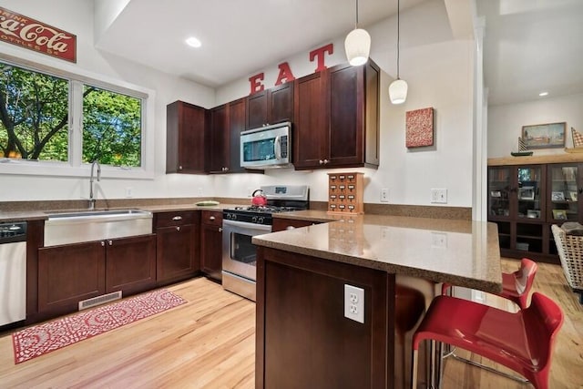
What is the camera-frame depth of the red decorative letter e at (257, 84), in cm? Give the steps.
Edges: (263, 72), (250, 93)
True span across the line of sight: about 34.2 cm
Span in the image = sqrt((263 - 250)^2 + (93 - 72)^2) = 25 px
Focal length: about 260 px
Distance from the camera = focal length * true span / span in the image = 260 * 34.2 / 25 = 355.7 cm
